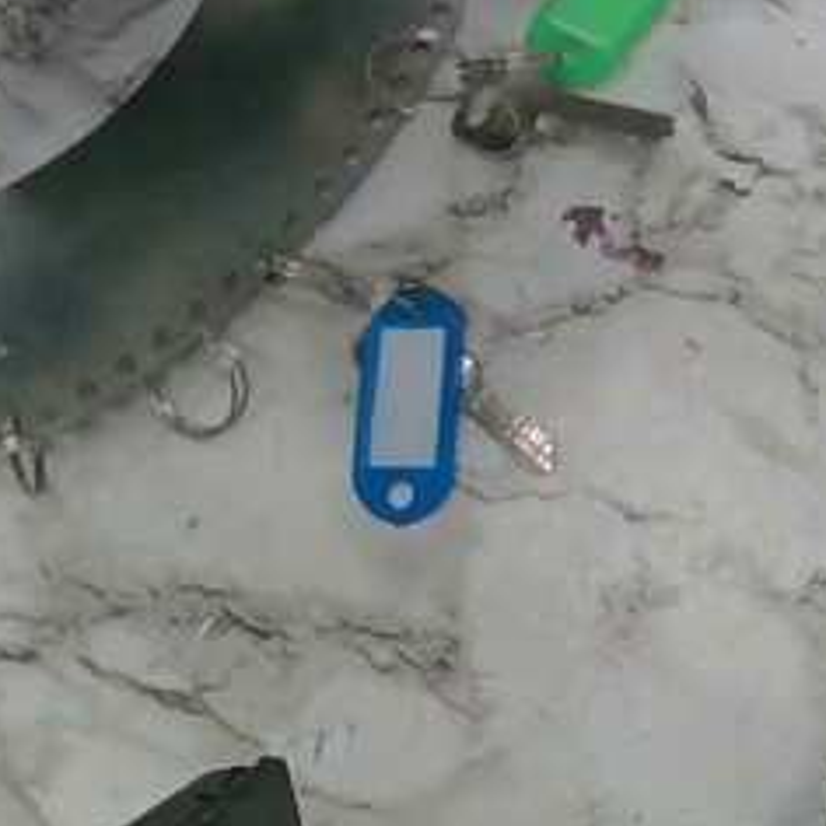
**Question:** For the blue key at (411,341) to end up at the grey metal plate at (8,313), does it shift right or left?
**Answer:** left

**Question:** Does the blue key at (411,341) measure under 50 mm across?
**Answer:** yes

